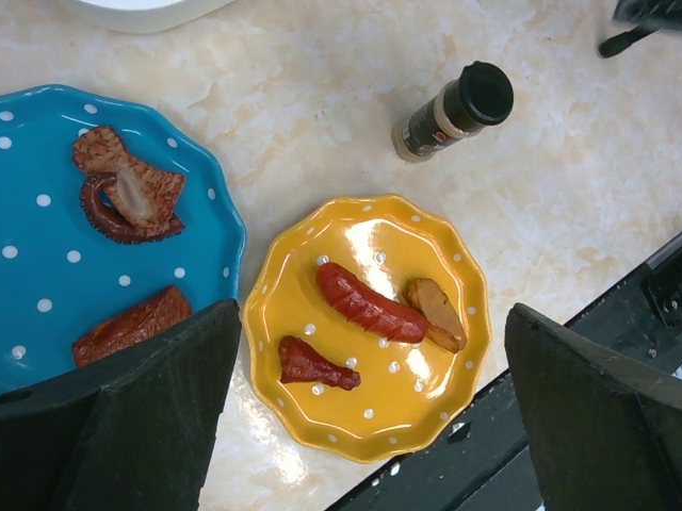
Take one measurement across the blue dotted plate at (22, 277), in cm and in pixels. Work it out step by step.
True size ~ 14.6 cm
Opposite edges: (2, 96), (87, 330)
Size in the image = sqrt((87 - 2)**2 + (330 - 96)**2) = 249 px
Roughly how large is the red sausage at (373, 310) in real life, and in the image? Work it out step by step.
True size ~ 9.0 cm
Opposite edges: (317, 277), (422, 339)
Size in the image = sqrt((422 - 317)**2 + (339 - 277)**2) = 122 px
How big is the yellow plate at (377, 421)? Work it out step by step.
True size ~ 19.1 cm
Opposite edges: (327, 449), (406, 201)
Size in the image = sqrt((406 - 327)**2 + (449 - 201)**2) = 260 px
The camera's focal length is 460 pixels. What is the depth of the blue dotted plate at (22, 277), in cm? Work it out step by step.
Depth = focal length * true size / size in the image = 460 * 14.6 / 249 = 27.0 cm
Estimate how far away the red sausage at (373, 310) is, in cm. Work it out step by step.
Depth = focal length * true size / size in the image = 460 * 9.0 / 122 = 33.9 cm
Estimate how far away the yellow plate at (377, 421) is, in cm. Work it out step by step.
Depth = focal length * true size / size in the image = 460 * 19.1 / 260 = 33.8 cm
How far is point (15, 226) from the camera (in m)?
0.27
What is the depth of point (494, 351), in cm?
40.4
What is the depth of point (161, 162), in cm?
30.4
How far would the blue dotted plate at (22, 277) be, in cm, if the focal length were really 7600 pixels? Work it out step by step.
Depth = focal length * true size / size in the image = 7600 * 14.6 / 249 = 445.6 cm
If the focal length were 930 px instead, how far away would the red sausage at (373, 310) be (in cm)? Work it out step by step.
Depth = focal length * true size / size in the image = 930 * 9.0 / 122 = 68.6 cm
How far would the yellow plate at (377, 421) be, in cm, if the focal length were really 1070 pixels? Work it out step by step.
Depth = focal length * true size / size in the image = 1070 * 19.1 / 260 = 78.6 cm
